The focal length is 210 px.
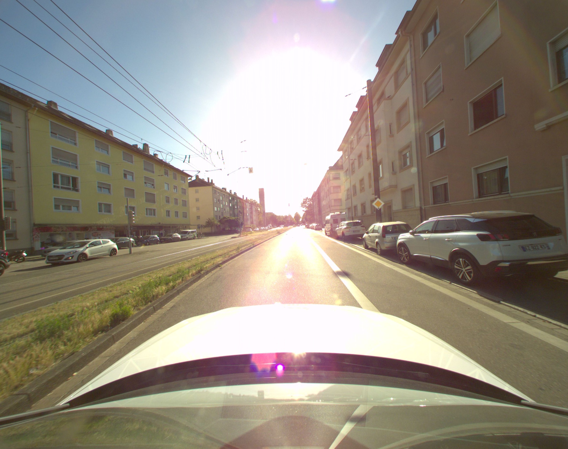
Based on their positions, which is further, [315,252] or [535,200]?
[315,252]

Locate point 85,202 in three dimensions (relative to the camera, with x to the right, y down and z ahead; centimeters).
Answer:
(-2556, -263, 2683)

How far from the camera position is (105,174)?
29895mm

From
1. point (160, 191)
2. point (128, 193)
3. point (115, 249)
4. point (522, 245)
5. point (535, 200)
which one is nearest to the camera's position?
point (522, 245)

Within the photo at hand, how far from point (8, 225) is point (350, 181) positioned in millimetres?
36067

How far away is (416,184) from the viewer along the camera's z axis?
1473cm

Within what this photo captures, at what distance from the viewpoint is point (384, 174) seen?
60.7 feet

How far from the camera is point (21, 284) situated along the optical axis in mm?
7115

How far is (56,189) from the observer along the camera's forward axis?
23.7 metres

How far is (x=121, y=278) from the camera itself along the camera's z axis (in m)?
6.63

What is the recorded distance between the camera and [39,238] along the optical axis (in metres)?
21.8

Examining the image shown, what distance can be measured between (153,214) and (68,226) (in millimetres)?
15266

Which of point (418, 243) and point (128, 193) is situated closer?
point (418, 243)

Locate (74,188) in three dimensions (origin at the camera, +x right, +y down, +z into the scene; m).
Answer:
(-25.77, -4.18, 25.67)

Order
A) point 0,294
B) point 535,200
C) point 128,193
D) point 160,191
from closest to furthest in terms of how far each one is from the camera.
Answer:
point 0,294 < point 535,200 < point 128,193 < point 160,191

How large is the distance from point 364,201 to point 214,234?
48.8m

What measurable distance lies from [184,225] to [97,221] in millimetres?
21652

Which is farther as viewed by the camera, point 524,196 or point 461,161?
point 461,161

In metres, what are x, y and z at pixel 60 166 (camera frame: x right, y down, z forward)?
(-25.88, -6.38, 24.15)

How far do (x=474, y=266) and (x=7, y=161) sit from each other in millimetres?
34462

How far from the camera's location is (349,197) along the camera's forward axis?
34722 mm

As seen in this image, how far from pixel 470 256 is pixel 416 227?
89.5 inches

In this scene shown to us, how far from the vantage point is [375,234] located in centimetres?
1041
